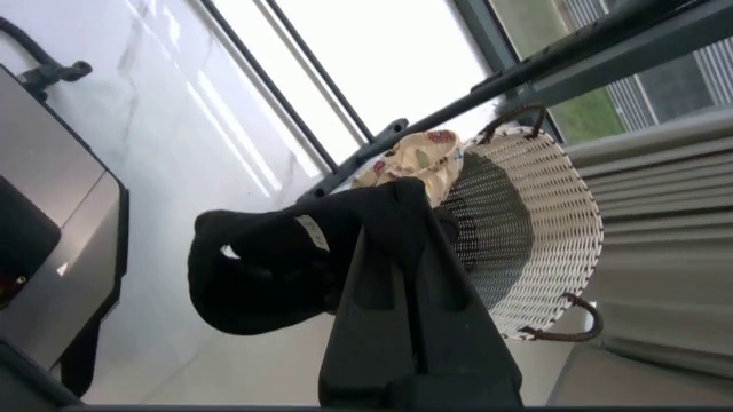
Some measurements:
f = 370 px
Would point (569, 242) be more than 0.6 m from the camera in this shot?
yes

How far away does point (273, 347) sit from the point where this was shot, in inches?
Roughly 33.4 in from the viewpoint.

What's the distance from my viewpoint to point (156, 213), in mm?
Close to 762 mm.

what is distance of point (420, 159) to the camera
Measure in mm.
It's about 504 mm away.

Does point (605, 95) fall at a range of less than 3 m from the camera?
yes

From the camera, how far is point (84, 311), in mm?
483 mm, roughly.

